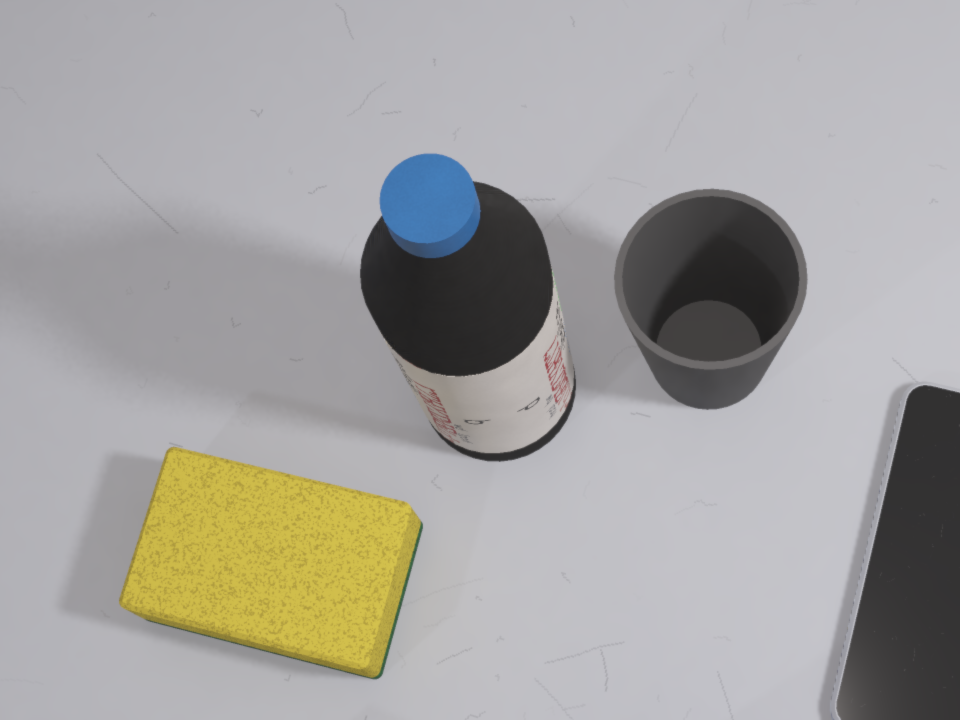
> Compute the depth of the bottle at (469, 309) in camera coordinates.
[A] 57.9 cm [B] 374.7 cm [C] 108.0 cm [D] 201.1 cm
[A]
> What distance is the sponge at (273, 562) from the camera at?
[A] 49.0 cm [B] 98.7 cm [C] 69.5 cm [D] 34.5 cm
[C]
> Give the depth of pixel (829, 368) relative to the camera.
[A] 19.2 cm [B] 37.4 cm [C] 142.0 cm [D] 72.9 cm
[D]
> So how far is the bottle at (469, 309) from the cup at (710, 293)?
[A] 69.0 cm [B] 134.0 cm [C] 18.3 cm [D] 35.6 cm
[C]
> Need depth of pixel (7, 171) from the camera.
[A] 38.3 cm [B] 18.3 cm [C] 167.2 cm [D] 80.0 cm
[D]
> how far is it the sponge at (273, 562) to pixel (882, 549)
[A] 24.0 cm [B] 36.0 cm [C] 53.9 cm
[A]
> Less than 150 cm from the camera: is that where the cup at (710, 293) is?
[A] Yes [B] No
[A]
